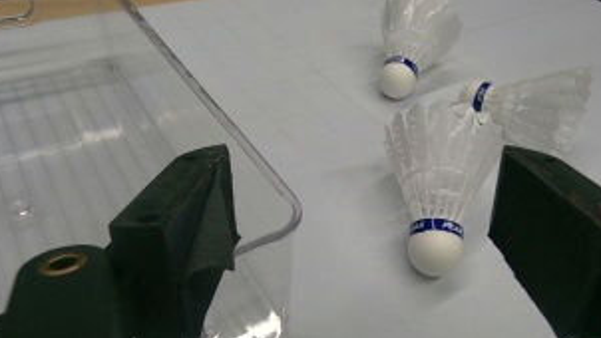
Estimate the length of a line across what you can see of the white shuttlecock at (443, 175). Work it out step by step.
Actual size ≈ 12.1 cm
Edge pixels: (443, 102), (443, 273)
Size in the image = 273 - 102 = 171 px
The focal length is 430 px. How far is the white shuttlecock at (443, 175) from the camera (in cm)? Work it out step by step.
Depth = focal length * actual size / size in the image = 430 * 12.1 / 171 = 30.4 cm
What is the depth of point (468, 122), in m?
0.305
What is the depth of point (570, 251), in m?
0.085
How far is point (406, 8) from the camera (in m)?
0.450
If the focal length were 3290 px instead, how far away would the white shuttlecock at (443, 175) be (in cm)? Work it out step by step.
Depth = focal length * actual size / size in the image = 3290 * 12.1 / 171 = 232.8 cm
